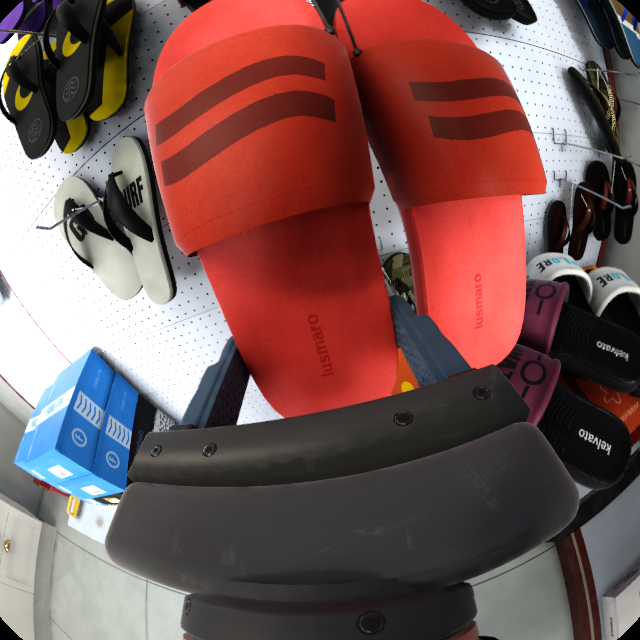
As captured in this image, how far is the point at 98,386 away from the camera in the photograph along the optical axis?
19.93 inches

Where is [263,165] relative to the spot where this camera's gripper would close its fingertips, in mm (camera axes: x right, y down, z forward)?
(-15, -52, -84)

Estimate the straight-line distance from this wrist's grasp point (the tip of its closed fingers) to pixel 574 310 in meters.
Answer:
0.356

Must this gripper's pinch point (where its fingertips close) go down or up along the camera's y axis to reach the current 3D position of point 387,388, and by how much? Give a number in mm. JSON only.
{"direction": "down", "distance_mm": 33}

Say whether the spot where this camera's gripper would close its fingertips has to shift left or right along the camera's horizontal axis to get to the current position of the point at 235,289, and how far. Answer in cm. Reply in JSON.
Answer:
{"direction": "left", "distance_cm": 4.1}

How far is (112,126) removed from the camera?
10.15 inches

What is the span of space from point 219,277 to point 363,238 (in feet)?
0.238

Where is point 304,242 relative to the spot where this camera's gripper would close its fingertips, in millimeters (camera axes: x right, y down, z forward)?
(-5, -43, -31)

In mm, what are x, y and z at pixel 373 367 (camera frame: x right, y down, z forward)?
(30, 27, 144)

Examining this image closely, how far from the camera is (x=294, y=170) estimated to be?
0.228ft

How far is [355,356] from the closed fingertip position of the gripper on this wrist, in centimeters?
2.8

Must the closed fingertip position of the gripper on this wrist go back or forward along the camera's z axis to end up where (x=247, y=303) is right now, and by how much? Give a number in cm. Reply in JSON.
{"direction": "back", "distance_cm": 2.1}

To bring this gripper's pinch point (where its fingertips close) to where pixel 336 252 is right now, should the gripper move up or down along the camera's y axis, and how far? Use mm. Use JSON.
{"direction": "up", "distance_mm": 38}

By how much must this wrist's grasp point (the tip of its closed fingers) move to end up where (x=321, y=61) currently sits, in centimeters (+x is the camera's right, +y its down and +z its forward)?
(0.3, -10.4, -8.7)

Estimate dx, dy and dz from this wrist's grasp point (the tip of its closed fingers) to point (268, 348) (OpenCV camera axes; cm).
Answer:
(-2.6, 1.0, -1.3)

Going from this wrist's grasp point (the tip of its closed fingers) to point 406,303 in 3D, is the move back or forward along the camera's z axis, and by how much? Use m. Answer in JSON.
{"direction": "back", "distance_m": 0.022}

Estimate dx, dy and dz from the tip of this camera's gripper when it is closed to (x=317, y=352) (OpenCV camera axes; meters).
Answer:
(0.001, 0.012, -0.011)

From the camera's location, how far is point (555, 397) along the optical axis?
202 mm

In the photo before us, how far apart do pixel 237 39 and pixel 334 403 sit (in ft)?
0.627

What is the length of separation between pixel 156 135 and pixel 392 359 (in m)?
0.156
